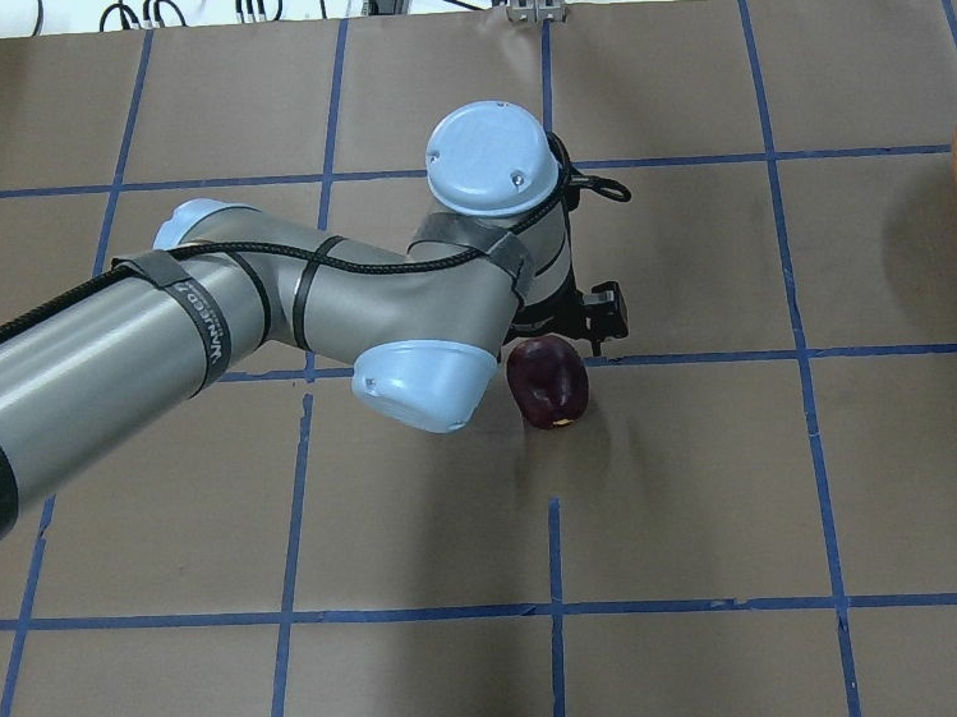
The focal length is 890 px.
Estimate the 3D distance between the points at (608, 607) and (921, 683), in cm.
26.6
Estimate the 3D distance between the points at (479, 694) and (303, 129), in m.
0.65
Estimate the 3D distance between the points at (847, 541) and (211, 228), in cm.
59.2
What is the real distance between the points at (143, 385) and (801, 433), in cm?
60.4
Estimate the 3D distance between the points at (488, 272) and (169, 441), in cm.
49.6
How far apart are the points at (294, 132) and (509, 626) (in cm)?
61.0
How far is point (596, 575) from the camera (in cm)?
79.5
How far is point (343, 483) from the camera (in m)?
0.84
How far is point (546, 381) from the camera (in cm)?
80.1
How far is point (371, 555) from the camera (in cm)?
81.2
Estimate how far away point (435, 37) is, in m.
1.07
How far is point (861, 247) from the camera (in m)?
0.92
